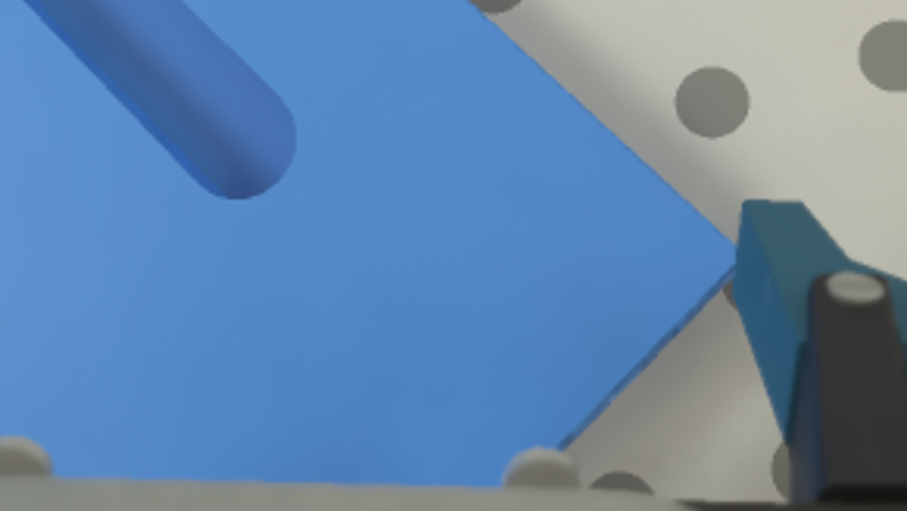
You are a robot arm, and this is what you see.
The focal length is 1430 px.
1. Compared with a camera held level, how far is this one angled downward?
78 deg
